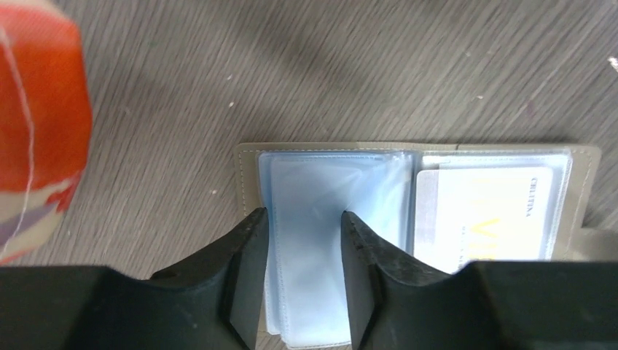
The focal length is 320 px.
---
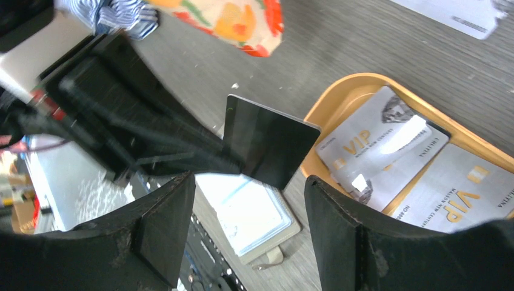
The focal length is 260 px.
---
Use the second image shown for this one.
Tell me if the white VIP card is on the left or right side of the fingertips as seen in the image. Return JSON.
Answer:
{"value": "right"}
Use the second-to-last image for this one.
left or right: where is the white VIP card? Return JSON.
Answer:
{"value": "right"}
